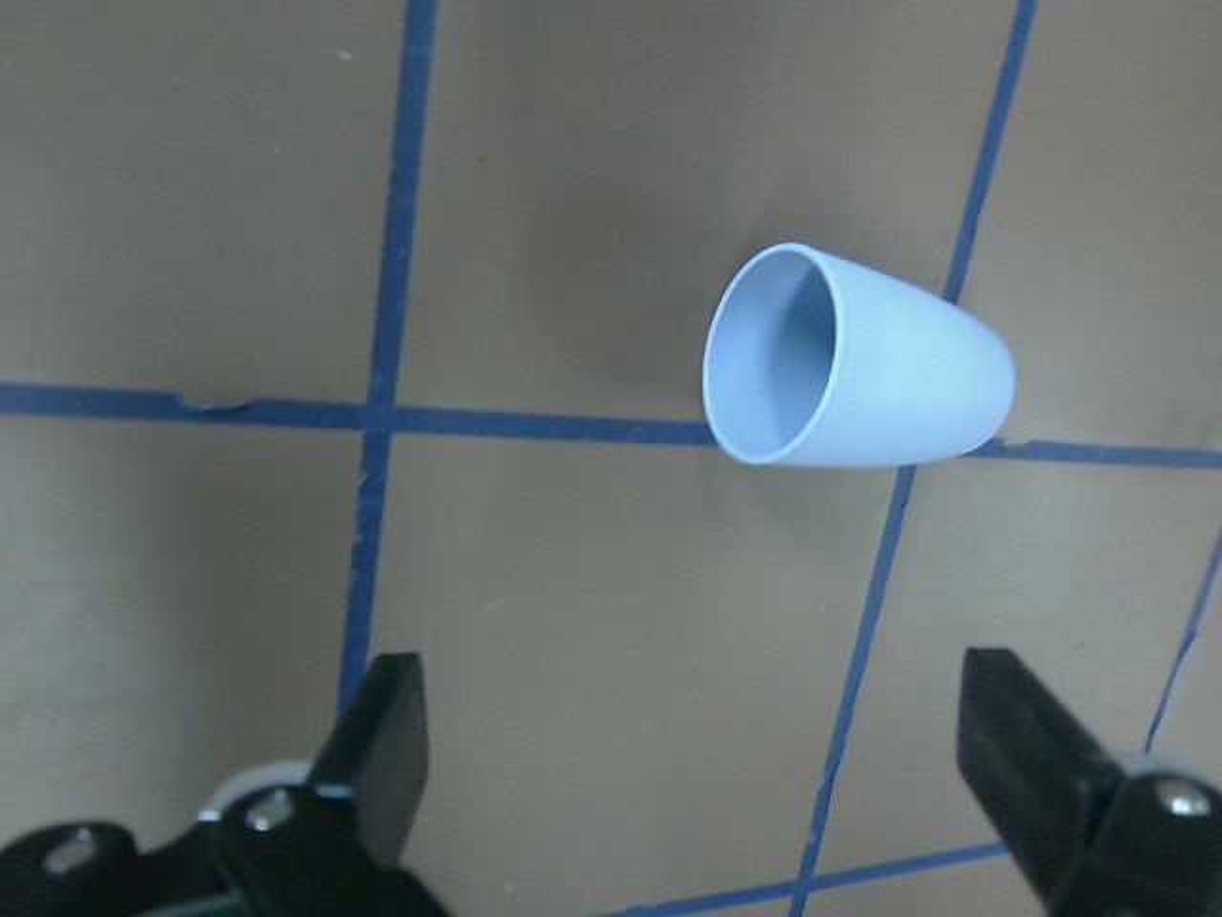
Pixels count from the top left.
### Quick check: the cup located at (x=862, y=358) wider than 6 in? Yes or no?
No

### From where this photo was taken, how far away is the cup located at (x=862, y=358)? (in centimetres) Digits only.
29.0

